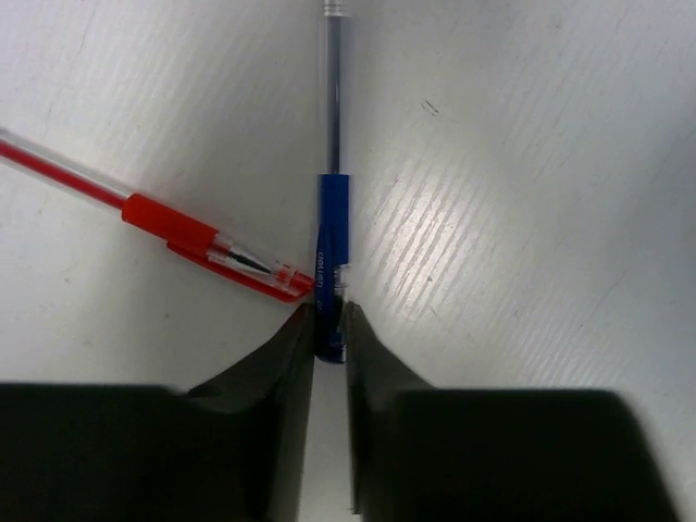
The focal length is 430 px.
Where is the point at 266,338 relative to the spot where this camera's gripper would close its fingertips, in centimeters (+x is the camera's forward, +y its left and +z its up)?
(0.2, 2.3, -0.9)

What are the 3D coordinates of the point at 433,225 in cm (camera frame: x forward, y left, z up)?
(14.6, -2.9, 1.4)

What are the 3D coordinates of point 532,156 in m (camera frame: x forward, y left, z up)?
(0.143, -0.062, 0.038)

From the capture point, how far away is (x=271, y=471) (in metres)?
0.065

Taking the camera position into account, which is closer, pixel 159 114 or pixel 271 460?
pixel 271 460

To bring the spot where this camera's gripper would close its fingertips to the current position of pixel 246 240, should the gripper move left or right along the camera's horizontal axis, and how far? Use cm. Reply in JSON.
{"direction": "left", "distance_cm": 2.8}

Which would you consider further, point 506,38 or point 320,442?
point 320,442

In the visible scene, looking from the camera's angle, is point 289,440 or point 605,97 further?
point 605,97

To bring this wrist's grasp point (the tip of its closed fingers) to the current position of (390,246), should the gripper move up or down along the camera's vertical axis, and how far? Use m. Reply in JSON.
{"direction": "up", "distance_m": 0.024}

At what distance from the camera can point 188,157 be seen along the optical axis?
0.461ft

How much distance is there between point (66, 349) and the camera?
150 mm

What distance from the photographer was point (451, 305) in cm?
15.1

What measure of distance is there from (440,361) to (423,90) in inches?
3.69

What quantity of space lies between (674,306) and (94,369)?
211 millimetres

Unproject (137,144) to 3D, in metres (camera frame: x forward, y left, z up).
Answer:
(0.139, 0.070, 0.041)

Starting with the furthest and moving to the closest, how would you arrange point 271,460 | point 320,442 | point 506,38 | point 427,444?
point 320,442, point 506,38, point 271,460, point 427,444

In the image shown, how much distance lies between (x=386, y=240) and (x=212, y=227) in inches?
2.31

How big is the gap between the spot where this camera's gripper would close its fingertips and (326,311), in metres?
0.007

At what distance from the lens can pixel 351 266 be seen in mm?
148

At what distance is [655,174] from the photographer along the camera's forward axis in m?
0.145

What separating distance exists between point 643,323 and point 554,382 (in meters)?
0.039

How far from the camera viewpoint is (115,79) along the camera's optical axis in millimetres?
136

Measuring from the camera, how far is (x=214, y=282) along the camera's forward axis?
0.148m

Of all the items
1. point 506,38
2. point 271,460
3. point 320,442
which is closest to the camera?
point 271,460

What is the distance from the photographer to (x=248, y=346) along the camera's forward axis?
152mm

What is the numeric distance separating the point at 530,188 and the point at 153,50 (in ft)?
0.433

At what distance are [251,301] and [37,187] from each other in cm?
8.1
